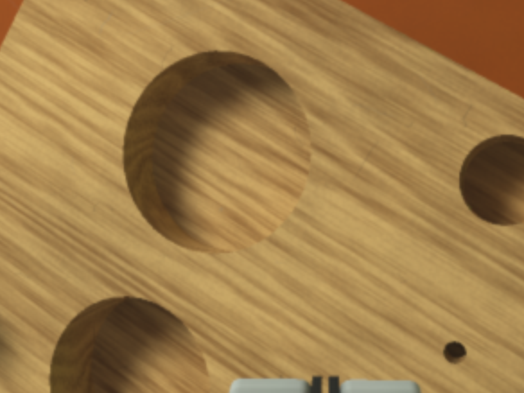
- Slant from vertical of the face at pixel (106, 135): 90°
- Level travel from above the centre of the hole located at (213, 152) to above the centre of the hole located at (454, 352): 2.5 in
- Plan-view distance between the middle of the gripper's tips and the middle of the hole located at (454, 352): 0.5 in
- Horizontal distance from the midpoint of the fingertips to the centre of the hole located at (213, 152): 2.2 in
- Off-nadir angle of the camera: 20°
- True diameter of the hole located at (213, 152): 1.7 in
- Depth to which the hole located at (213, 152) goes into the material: 0.5 in
